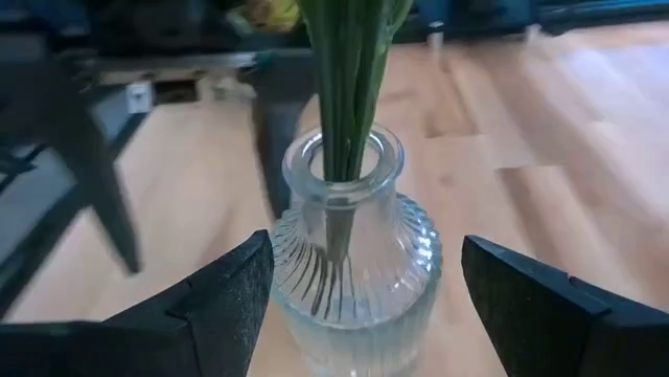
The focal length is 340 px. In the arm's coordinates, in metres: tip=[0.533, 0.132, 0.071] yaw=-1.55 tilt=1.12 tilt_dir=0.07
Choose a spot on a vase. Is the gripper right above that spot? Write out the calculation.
Vase: pixel (355, 283)
Spot straight below the gripper: (372, 246)
Error right in the image ≈ -0.006 m
Error up in the image ≈ -0.010 m
Image right, in the arm's axes = (cos(yaw), sin(yaw)) = (cos(-1.55), sin(-1.55)) = (0.021, -1.000)
Image up, in the arm's axes = (-sin(yaw), cos(yaw)) = (1.000, 0.021)
Move = error right · image right + error up · image up = -0.006 · (0.021, -1.000) + (-0.010) · (1.000, 0.021) = (-0.010, 0.006) m
Target = tip + move = (0.533, 0.132) + (-0.010, 0.006) = (0.523, 0.138) m
Length of the move = √((-0.010)² + 0.006²) = 0.012 m
Lined up (within 0.02 m)? 0.012 < 0.02, so yes
